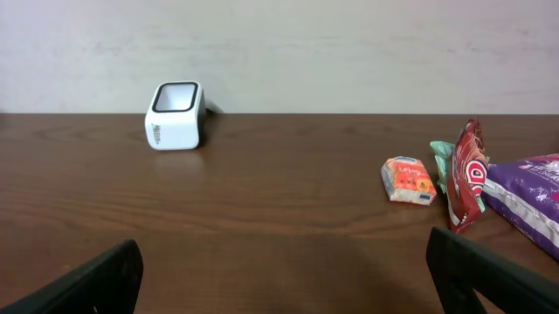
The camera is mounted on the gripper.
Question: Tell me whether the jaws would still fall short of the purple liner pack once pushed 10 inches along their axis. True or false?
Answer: false

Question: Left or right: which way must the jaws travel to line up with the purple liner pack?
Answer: right

